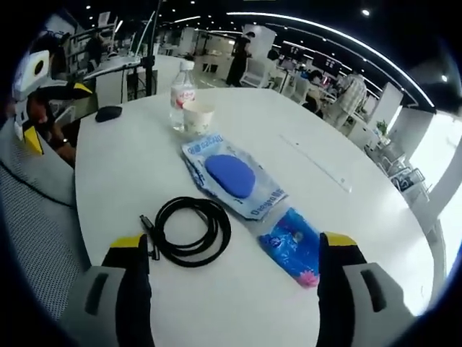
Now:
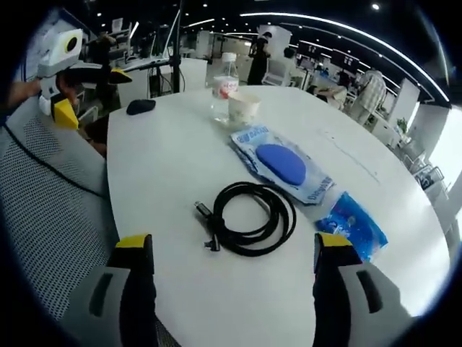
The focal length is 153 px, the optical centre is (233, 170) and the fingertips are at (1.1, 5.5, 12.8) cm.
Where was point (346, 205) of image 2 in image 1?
[291, 222]
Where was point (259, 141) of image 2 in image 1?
[210, 151]
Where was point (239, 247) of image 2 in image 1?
[177, 259]
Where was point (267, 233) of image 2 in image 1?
[204, 247]
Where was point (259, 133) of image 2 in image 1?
[211, 143]
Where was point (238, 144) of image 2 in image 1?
[188, 156]
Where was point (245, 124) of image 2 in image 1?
[198, 134]
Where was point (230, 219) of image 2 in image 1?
[170, 233]
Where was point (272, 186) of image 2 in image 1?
[214, 200]
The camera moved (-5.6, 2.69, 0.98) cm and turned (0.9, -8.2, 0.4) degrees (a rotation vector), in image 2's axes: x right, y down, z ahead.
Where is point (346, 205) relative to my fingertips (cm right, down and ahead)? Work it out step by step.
In image 1: (291, 222)
Lens distortion: too large to triangulate
Depth ≈ 18.5 cm
Right of the camera ≈ 17.4 cm
Down from the camera ≈ 5.4 cm
From the fingertips = (right, down, depth) − fingertips = (17.4, 5.4, 18.5) − (1.1, 5.5, 12.8) = (16.3, -0.1, 5.7) cm
Would closing now pinch that exact spot? no
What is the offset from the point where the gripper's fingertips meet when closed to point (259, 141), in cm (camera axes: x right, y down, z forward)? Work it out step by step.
In image 1: (210, 151)
Lens distortion: small
Corrected for the turn = (210, 151) rotated by (-0.9, 8.2, -0.4) degrees = (232, 154)
Parallax in x = 232 − 259 = -27 px
Pixels from centre = 232 − 233 = -1 px
Depth = (focal length × move right − pixels from centre × move ahead) ÷ parallax = (153 × (-5.6) − (-1) × 0.98) ÷ (-27) = (-856.8 − (-0.98)) ÷ (-27) = -855.82 ÷ (-27) = 31.7 cm
Right of the camera ≈ 5.5 cm
Down from the camera ≈ -6.2 cm
From the fingertips = (right, down, depth) − fingertips = (5.5, -6.2, 31.7) − (1.1, 5.5, 12.8) = (4.4, -11.7, 18.9) cm
Would closing now pinch that exact spot? no
